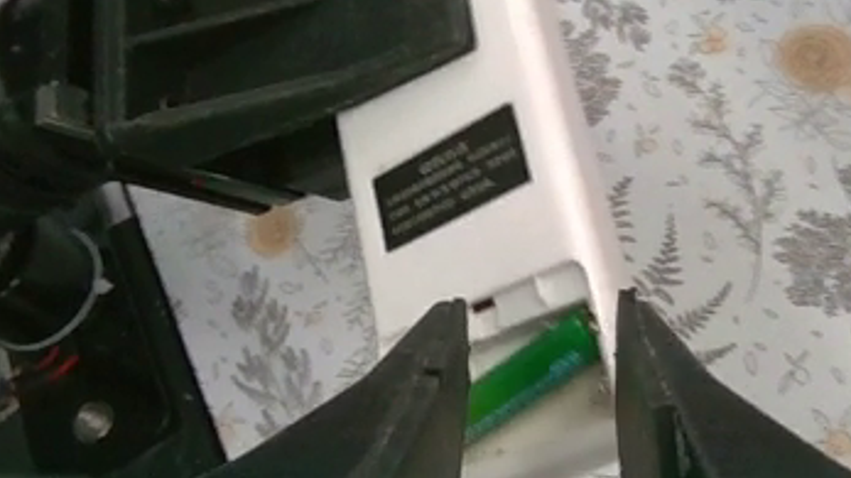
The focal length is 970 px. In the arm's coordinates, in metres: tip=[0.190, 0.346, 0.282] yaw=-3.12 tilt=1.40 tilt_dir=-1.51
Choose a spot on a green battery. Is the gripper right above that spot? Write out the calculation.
Green battery: at (562, 349)
Going straight down, the gripper lands at: (571, 374)
Gap right in the image ≈ -0.001 m
Gap up in the image ≈ 0.004 m
Image right, in the arm's axes = (cos(yaw), sin(yaw)) = (cos(-3.12), sin(-3.12)) = (-1.000, -0.022)
Image up, in the arm's axes = (-sin(yaw), cos(yaw)) = (0.022, -1.000)
Move = gap right × image right + gap up × image up = -0.001 × (-1.000, -0.022) + 0.004 × (0.022, -1.000) = (0.001, -0.004) m
New position = tip + move = (0.190, 0.346) + (0.001, -0.004) = (0.191, 0.342) m
Distance to move = √(0.001² + (-0.004)²) = 0.004 m
Lined up (within 0.02 m)? 0.004 < 0.02, so yes
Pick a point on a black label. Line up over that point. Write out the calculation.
Black label: at (477, 165)
Going straight down, the gripper lands at: (571, 374)
Gap right in the image ≈ -0.016 m
Gap up in the image ≈ 0.040 m
Image right, in the arm's axes = (cos(yaw), sin(yaw)) = (cos(-3.12), sin(-3.12)) = (-1.000, -0.022)
Image up, in the arm's axes = (-sin(yaw), cos(yaw)) = (0.022, -1.000)
Move = gap right × image right + gap up × image up = -0.016 × (-1.000, -0.022) + 0.040 × (0.022, -1.000) = (0.017, -0.040) m
New position = tip + move = (0.190, 0.346) + (0.017, -0.040) = (0.207, 0.306) m
Distance to move = √(0.017² + (-0.040)²) = 0.043 m
Already lined up (within 0.02 m)? 0.043 ≥ 0.02, so no
